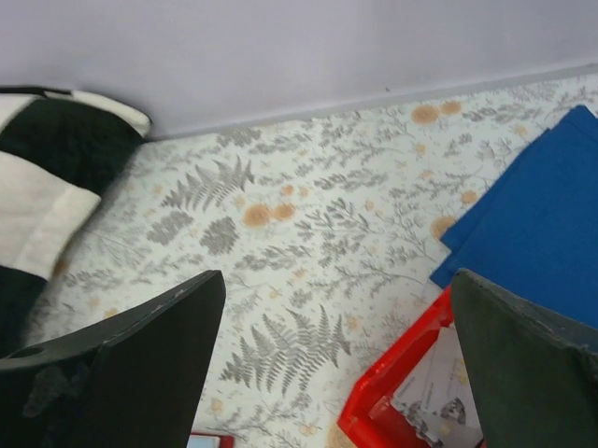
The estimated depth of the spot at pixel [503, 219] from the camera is 43.8cm.
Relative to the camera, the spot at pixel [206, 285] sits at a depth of 13.5cm.
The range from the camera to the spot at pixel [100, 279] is 61.0cm.
